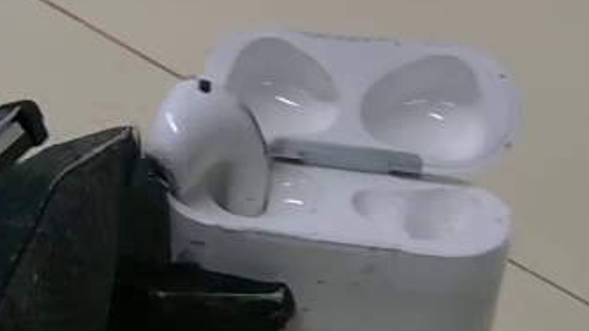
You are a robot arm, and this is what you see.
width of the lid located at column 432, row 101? 1.9 centimetres wide.
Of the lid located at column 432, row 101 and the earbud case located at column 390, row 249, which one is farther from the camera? The lid is deeper.
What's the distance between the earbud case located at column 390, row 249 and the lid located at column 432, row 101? Straight line: 3.1 centimetres.
